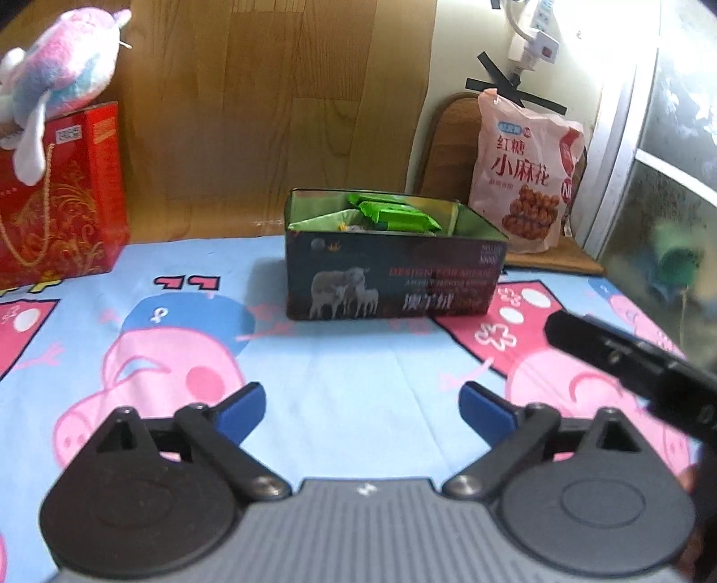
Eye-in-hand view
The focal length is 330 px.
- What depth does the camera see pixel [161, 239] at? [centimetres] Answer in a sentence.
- From where the picture was taken, pixel [161, 239] is about 38.4 cm away.
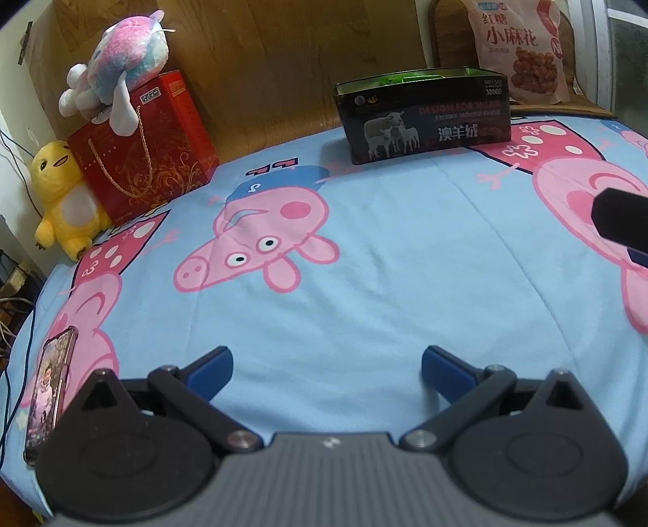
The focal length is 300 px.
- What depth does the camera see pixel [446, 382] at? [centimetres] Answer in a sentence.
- From where the picture was taken, pixel [446, 382] is about 11.3 cm away.
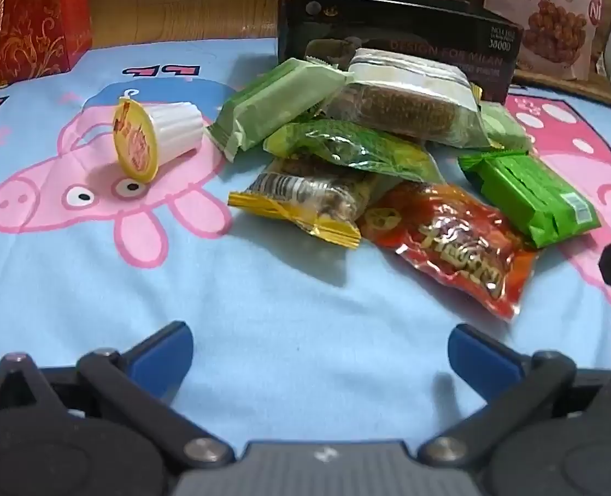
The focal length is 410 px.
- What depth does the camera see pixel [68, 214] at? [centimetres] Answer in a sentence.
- From where the picture was taken, pixel [68, 214] is about 18.9 cm away.
